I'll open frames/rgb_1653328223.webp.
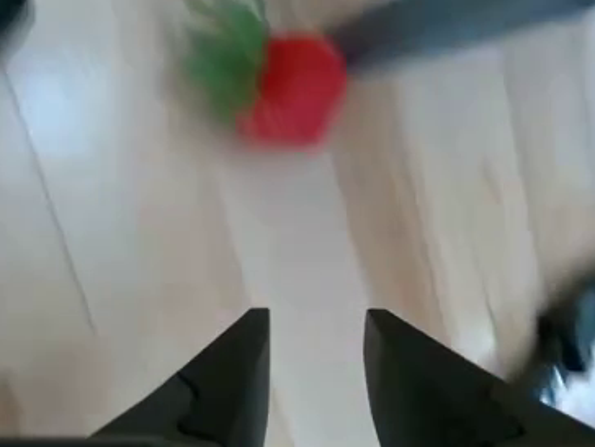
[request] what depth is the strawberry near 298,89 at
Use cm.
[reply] ~13.8 centimetres.
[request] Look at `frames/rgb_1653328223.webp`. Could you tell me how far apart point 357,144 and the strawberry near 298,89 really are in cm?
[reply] ~4.4 centimetres.
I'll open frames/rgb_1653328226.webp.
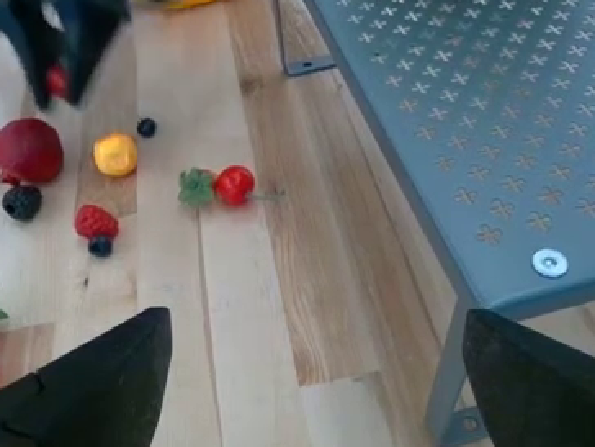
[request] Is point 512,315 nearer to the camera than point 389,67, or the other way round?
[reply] Point 512,315.
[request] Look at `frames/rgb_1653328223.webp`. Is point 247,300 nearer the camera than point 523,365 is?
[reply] Yes.
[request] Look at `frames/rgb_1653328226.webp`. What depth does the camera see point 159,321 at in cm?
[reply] ~9.8 centimetres.
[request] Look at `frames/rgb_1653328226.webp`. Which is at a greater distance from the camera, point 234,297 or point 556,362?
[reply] Point 234,297.
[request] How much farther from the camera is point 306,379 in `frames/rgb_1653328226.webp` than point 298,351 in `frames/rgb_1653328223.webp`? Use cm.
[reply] 11.5 centimetres.
